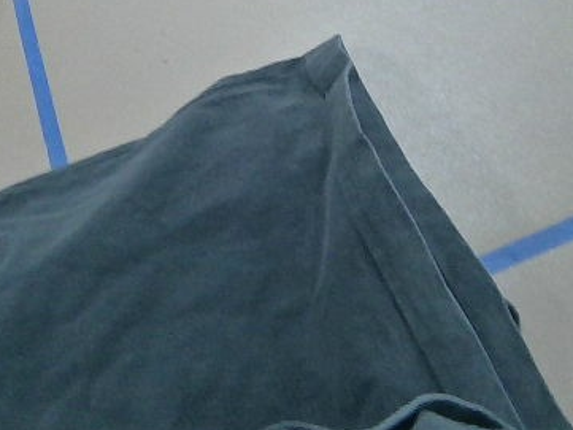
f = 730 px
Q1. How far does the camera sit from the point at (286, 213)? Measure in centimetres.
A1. It's roughly 35.1 cm from the lens.

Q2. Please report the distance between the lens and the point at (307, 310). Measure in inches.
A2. About 12.9 in from the camera.

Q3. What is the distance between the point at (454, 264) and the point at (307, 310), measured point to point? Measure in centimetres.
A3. Best guess: 6.7 cm.

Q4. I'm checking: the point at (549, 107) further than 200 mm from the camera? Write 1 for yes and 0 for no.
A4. 1

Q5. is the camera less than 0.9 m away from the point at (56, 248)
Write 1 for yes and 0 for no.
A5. 1

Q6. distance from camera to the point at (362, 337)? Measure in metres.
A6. It's about 0.317 m away.

